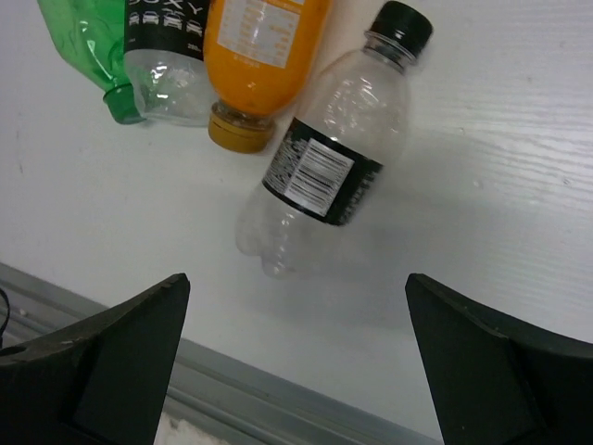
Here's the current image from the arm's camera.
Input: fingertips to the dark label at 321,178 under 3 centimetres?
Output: no
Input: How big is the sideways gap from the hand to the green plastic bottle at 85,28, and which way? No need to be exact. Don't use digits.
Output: left fifteen centimetres
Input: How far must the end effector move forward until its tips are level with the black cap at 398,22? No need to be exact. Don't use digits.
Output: eleven centimetres
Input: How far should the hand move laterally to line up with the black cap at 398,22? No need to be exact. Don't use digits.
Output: right five centimetres
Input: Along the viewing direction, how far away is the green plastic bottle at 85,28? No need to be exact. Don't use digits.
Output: twenty-five centimetres
